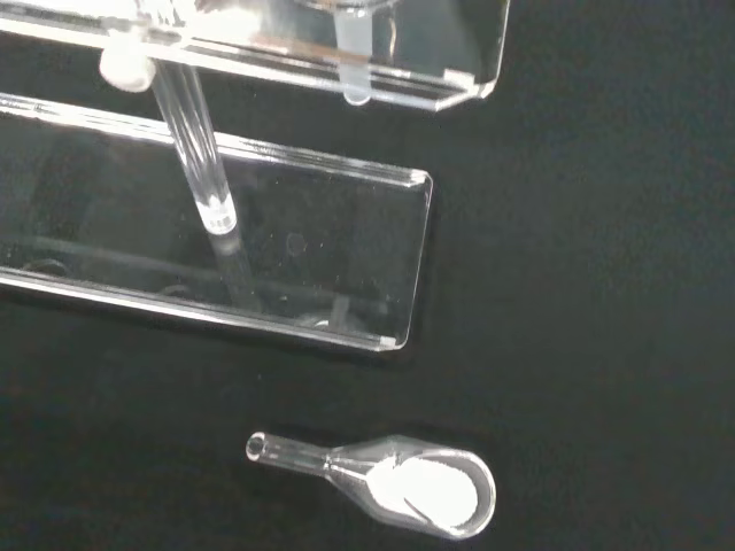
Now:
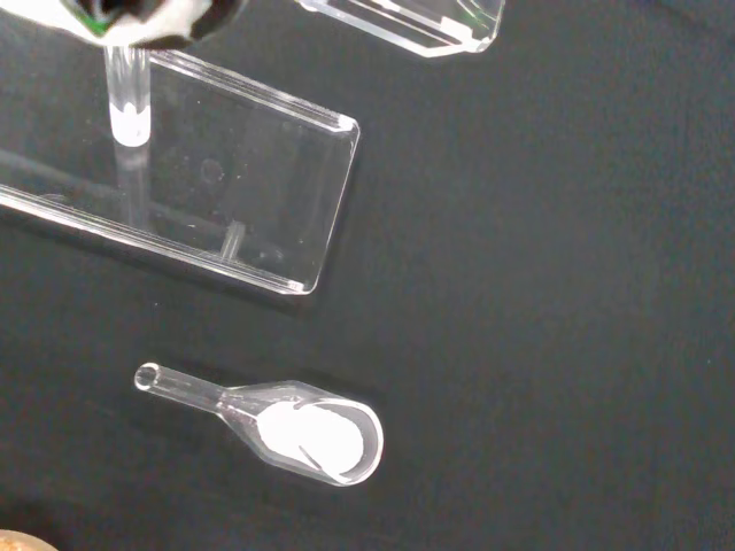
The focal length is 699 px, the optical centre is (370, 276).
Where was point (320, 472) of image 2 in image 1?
[433, 526]
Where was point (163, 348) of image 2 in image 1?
[271, 416]
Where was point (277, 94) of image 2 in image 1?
[349, 162]
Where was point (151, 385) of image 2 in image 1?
[260, 454]
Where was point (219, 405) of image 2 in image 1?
[326, 468]
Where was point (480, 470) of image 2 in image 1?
[606, 510]
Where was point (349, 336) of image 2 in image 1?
[447, 385]
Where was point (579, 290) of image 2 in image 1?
[690, 307]
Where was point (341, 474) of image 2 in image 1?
[455, 527]
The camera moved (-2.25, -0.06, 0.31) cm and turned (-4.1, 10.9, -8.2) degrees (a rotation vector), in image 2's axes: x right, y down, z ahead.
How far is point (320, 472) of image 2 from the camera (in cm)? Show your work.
In image 1: (433, 526)
Lens distortion: small
Corrected for the turn = (433, 526) rotated by (4.1, -10.9, 8.2) degrees = (268, 469)
Shift in x = 268 - 320 = -52 px
Pixels from centre = 268 - 370 = -102 px
Depth = (focal length · move right - pixels from centre · move ahead) / shift = (699 · (-2.25) - (-102) · 0.31) / (-52) = (-1572.75 - (-31.62)) / (-52) = -1541.13 / (-52) = 29.6 cm
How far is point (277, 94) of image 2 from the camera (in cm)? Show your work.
In image 1: (349, 162)
Lens distortion: small
Corrected for the turn = (349, 162) rotated by (4.1, -10.9, 8.2) degrees = (234, 95)
Shift in x = 234 - 277 = -43 px
Pixels from centre = 234 - 370 = -136 px
Depth = (focal length · move right - pixels from centre · move ahead) / shift = (699 · (-2.25) - (-136) · 0.31) / (-43) = (-1572.75 - (-42.16)) / (-43) = -1530.59 / (-43) = 35.6 cm
